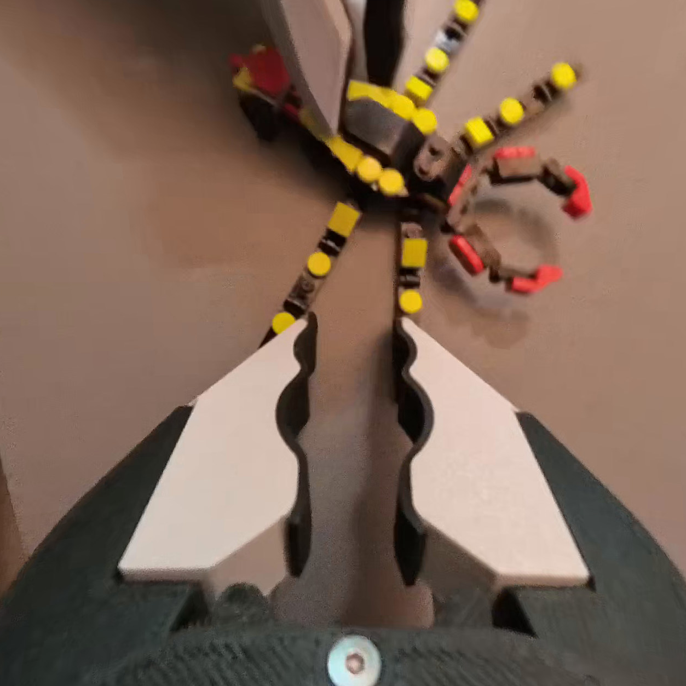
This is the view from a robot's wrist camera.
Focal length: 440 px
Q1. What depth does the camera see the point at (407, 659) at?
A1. 0.048 m

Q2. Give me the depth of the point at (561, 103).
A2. 0.177 m

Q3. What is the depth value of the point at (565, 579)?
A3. 0.060 m

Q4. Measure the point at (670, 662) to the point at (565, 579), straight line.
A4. 0.014 m

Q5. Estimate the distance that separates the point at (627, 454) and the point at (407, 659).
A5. 0.156 m

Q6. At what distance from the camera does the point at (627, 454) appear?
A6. 0.165 m

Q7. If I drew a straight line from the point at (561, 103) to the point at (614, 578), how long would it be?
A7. 0.181 m

